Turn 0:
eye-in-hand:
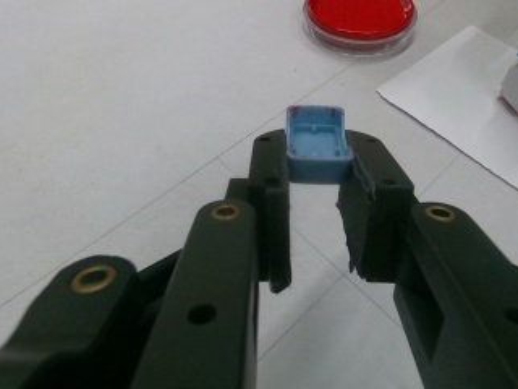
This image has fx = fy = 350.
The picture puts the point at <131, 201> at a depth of 18.5 cm.
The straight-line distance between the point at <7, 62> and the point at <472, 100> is 30.8 cm.
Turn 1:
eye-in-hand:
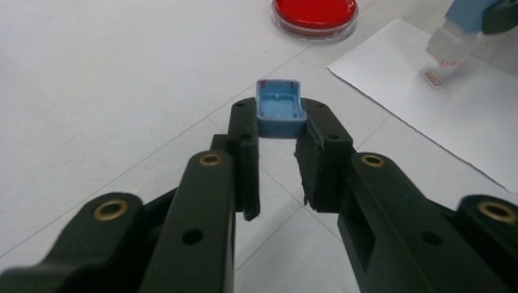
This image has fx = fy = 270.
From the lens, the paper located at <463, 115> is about 19.3 cm away.
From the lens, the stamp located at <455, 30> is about 17.8 cm away.
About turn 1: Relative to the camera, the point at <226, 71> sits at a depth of 21.9 cm.
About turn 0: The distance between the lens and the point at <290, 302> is 15.0 cm.
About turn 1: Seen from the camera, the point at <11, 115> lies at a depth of 19.5 cm.
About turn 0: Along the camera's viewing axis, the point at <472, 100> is 20.4 cm out.
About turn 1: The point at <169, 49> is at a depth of 23.5 cm.
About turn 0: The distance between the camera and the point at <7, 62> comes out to 25.5 cm.
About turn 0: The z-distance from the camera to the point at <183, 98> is 22.4 cm.
